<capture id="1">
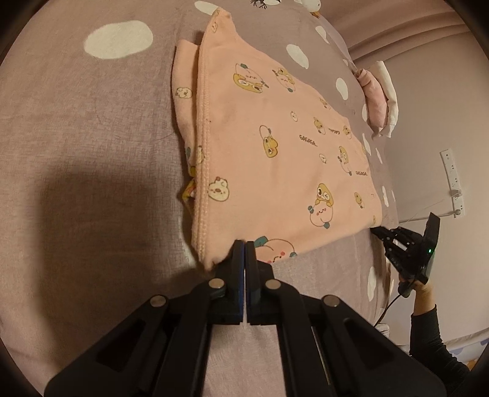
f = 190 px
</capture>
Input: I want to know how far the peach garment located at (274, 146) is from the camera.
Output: Estimated at 6.0 inches.
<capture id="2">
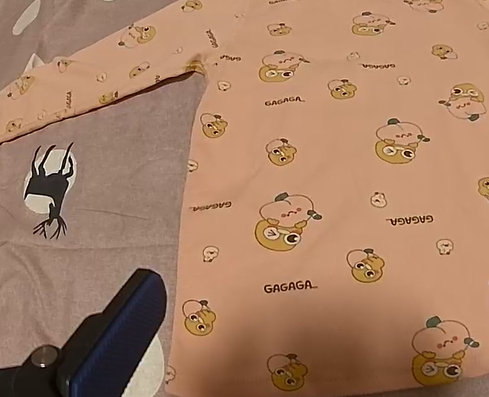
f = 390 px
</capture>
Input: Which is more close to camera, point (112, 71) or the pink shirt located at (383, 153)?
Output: Should be the pink shirt located at (383, 153).
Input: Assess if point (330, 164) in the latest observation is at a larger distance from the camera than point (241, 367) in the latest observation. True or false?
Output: True
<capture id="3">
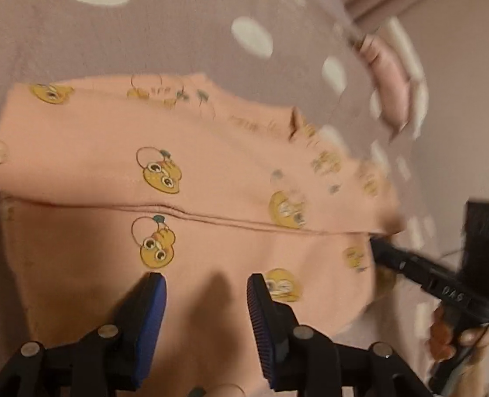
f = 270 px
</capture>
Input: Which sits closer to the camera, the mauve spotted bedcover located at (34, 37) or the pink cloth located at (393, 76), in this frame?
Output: That's the mauve spotted bedcover.
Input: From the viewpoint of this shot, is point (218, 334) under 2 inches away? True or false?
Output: False
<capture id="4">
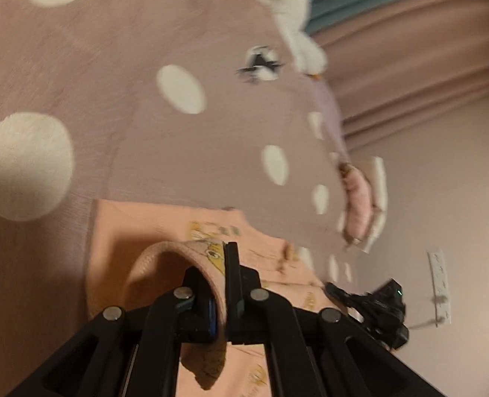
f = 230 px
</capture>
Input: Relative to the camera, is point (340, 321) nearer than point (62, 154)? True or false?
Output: True
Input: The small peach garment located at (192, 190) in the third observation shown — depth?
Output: I'd estimate 5.3 inches.
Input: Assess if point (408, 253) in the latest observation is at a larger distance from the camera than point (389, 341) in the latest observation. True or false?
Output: True
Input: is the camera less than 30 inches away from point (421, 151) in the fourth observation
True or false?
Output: False
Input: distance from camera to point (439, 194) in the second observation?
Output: Point (439, 194) in the second observation sits about 10.6 inches away.
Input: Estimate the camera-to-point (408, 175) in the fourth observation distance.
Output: I'd say 47.0 inches.
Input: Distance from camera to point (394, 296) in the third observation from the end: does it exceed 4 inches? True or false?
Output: True
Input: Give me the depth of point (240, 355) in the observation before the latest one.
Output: The camera is 4.8 inches from point (240, 355) in the observation before the latest one.
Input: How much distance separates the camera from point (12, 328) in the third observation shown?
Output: I'd say 2.5 inches.
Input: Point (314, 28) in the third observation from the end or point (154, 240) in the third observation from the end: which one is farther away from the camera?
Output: Point (314, 28) in the third observation from the end is deeper.
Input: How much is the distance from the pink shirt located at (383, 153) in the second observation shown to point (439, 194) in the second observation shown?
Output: roughly 2.2 inches
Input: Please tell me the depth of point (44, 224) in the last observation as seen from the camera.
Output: Point (44, 224) in the last observation sits about 3.3 inches away.
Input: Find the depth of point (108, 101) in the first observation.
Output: Depth: 3.1 inches.
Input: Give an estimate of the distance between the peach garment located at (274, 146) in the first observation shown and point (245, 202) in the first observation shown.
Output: About 2.5 inches apart.
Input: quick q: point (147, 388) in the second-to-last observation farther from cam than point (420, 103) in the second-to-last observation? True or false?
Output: False
